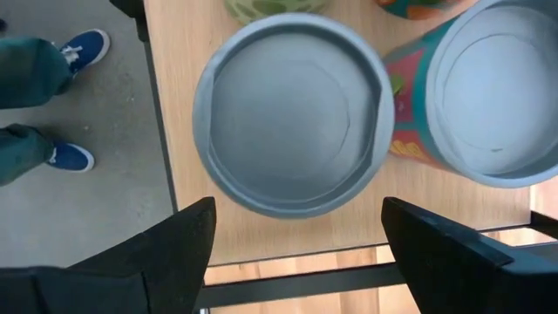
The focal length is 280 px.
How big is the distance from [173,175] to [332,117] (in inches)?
3.61

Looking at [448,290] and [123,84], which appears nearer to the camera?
[448,290]

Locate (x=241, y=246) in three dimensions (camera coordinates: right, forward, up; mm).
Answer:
(-20, 152, -47)

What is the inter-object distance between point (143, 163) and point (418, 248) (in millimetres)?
1071

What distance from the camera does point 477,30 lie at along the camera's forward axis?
0.307 feet

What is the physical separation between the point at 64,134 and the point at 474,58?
1.223 meters

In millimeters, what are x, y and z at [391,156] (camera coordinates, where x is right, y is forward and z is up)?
(59, 146, 1)

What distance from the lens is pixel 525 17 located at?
94mm

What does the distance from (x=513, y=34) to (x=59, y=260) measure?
1.396 m

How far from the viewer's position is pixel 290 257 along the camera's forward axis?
15.5cm

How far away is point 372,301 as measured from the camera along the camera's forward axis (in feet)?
1.064

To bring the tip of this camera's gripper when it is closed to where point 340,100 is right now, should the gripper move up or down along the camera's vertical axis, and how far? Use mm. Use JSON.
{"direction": "up", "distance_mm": 38}

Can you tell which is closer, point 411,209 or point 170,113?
point 411,209

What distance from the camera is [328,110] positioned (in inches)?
3.70

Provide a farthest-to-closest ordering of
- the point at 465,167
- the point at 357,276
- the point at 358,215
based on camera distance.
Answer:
the point at 358,215, the point at 357,276, the point at 465,167

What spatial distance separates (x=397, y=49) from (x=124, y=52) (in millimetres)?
1062

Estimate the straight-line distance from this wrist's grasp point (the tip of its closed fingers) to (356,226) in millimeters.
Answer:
55

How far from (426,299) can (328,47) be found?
0.082 meters

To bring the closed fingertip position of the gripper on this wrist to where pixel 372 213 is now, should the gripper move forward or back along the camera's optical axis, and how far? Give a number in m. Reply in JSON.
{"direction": "forward", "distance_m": 0.041}

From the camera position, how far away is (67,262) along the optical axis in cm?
106.6

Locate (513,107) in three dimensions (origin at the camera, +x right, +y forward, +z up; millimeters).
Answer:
(84, 100, 18)

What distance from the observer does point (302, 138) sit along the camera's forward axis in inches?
3.73

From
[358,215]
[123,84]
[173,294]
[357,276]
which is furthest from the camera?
[123,84]

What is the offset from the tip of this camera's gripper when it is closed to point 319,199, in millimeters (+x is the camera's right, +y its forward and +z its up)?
(4, -13, 5)

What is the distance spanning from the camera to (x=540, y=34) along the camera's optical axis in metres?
0.095

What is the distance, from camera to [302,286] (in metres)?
0.124

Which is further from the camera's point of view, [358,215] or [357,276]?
[358,215]
